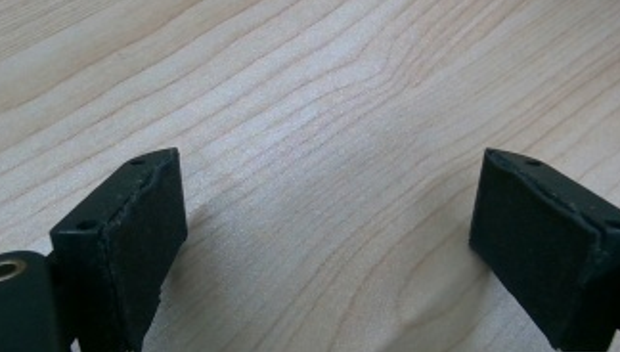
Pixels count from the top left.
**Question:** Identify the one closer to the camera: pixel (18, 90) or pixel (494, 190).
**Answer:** pixel (494, 190)

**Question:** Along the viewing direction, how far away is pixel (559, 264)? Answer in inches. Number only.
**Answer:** 2.7

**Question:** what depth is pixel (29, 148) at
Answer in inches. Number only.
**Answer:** 4.5

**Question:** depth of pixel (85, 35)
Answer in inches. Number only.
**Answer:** 5.2

